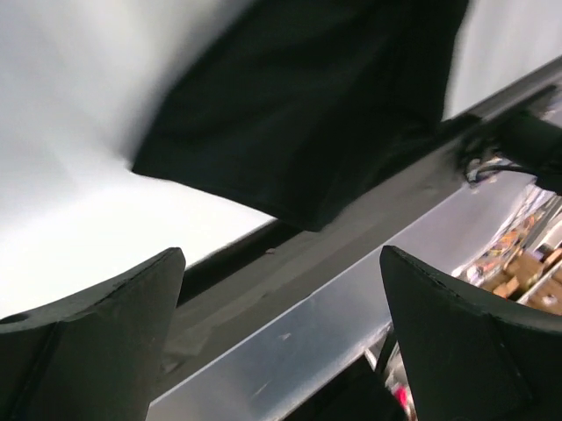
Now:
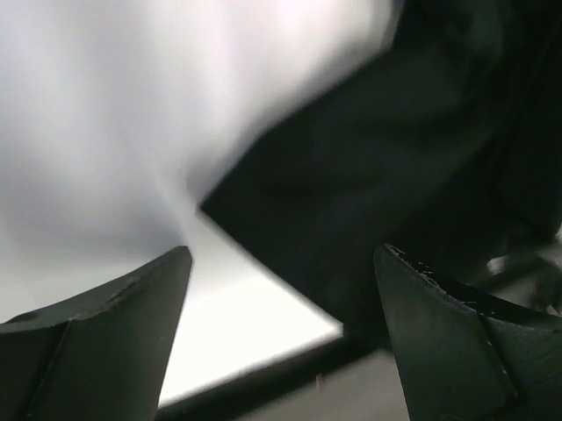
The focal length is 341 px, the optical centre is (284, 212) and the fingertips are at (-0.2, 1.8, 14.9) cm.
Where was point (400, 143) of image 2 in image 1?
[300, 68]
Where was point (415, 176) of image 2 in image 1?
[320, 92]
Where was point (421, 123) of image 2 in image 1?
[318, 45]
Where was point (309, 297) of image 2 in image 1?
[242, 203]
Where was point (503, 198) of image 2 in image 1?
[401, 100]
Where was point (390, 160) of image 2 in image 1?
[293, 85]
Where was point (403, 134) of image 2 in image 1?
[301, 60]
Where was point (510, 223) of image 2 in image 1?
[406, 121]
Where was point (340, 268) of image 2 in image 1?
[266, 177]
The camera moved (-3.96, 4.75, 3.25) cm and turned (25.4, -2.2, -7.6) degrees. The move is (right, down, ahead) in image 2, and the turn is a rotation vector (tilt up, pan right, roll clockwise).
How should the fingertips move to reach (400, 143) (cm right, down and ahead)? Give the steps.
Match in image 1: (300, 68)
Lens distortion: small
With the camera's turn undone = (300, 68) rotated by (-25.4, 2.2, 7.6) degrees = (319, 230)
Parallax in y = 230 - 143 = 87 px
Pixels from centre = 230 - 212 = 18 px
Depth = (focal length * move down - pixels from centre * move ahead) / parallax = (341 * 4.75 - 18 * 3.25) / 87 = (1619.75 - 58.5) / 87 = 1561.25 / 87 = 17.9 cm
Right of the camera = (x - centre x) * depth / focal length = (400 - 284) * 17.9 / 341 = 6.1 cm
Down from the camera = (y - centre y) * depth / focal length = (143 - 212) * 17.9 / 341 = -3.6 cm
Offset = (right, down, depth) - fingertips = (6.1, -3.6, 17.9) - (-0.2, 1.8, 14.9) = (6.3, -5.4, 3.0) cm
Would closing now pinch that exact spot? no
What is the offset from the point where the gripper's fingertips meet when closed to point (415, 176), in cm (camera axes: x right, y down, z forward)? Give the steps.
Match in image 1: (320, 92)
Lens distortion: small
With the camera's turn undone = (320, 92) rotated by (-25.4, 2.2, 7.6) degrees = (336, 254)
Parallax in x = 336 - 415 = -79 px
Pixels from centre = 336 - 284 = 52 px
Depth = (focal length * move right - pixels from centre * move ahead) / parallax = (341 * (-3.96) - 52 * 3.25) / (-79) = (-1350.36 - 169) / (-79) = -1519.36 / (-79) = 19.2 cm
Right of the camera = (x - centre x) * depth / focal length = (415 - 284) * 19.2 / 341 = 7.4 cm
Down from the camera = (y - centre y) * depth / focal length = (176 - 212) * 19.2 / 341 = -2.0 cm
Offset = (right, down, depth) - fingertips = (7.4, -2.0, 19.2) - (-0.2, 1.8, 14.9) = (7.6, -3.8, 4.3) cm
Would closing now pinch that exact spot? no
